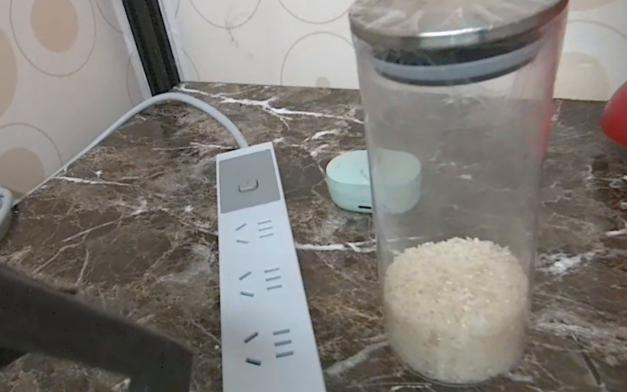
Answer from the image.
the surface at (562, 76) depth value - 48.5 centimetres.
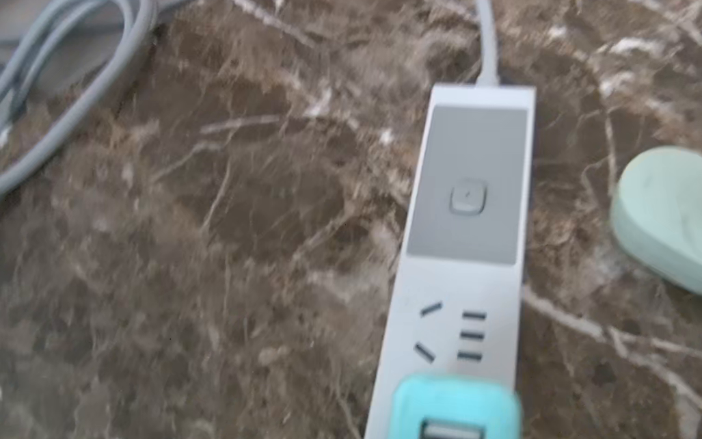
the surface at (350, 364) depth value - 17.8 centimetres.
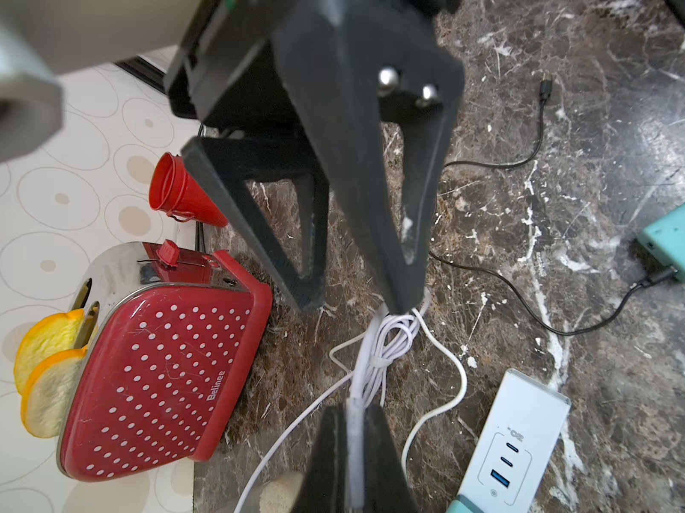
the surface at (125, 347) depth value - 31.1 centimetres.
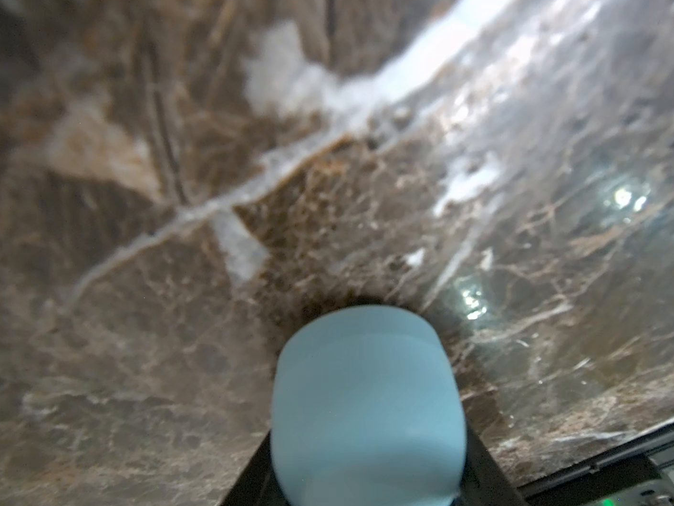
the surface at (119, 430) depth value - 9.6 centimetres.
